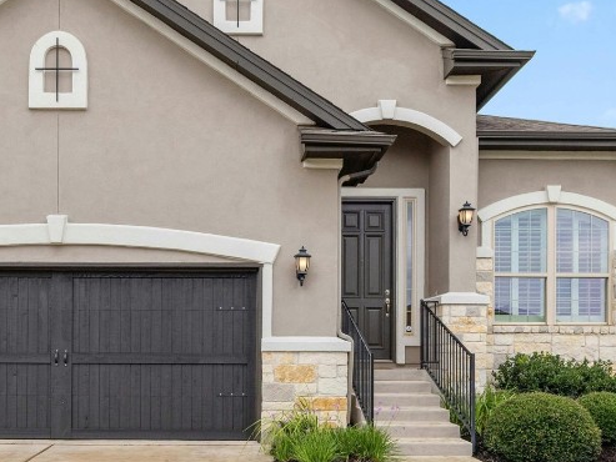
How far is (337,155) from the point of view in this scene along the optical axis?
7950 millimetres

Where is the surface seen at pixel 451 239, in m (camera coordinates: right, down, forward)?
(2.07, 0.19, 9.86)

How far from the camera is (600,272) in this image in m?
11.1

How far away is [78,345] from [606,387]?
7.54 metres

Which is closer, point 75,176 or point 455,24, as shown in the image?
point 75,176

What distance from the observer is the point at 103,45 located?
791 centimetres

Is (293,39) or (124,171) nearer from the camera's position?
(124,171)

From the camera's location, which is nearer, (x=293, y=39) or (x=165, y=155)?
(x=165, y=155)

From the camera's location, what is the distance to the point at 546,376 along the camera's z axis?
9.48 metres

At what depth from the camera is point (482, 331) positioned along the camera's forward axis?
31.8 feet

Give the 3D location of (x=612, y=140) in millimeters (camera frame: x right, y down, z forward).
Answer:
(4669, -1306, 10977)

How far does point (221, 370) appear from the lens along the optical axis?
7792mm

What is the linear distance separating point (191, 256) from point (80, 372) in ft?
6.79

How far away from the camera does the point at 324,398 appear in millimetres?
7635

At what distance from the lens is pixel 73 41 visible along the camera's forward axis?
308 inches

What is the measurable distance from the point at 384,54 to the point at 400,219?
8.20ft

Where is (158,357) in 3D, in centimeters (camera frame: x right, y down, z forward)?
(-194, 163, 772)

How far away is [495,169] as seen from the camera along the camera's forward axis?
1109 centimetres

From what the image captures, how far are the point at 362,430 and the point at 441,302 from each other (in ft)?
10.9

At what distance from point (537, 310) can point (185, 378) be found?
621cm

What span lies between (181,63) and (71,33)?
141 cm
